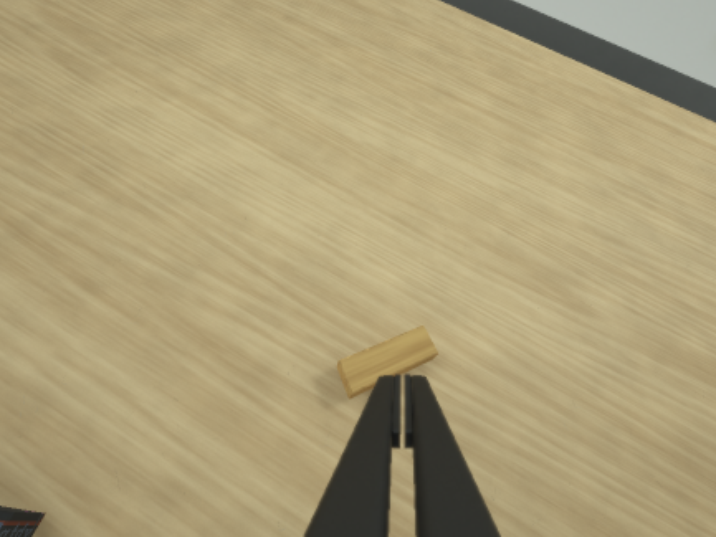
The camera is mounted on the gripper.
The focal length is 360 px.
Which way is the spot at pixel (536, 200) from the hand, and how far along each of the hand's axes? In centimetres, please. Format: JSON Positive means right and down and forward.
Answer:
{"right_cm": 17.3, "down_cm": -2.2, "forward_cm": 36.1}
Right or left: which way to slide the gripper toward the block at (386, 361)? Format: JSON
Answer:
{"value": "left"}
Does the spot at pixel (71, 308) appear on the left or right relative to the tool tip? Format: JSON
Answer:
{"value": "left"}
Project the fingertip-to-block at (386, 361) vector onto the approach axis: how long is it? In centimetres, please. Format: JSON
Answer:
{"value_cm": 15.3}
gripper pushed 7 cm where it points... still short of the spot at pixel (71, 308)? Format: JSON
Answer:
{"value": true}
